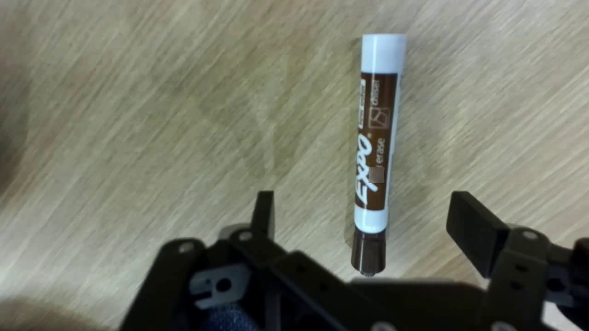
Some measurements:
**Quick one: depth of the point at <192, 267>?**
10.0 cm

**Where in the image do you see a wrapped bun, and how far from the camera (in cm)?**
No wrapped bun in view, so I can't say.

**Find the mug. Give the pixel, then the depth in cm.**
There isn't a mug in this view.

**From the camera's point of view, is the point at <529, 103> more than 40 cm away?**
No

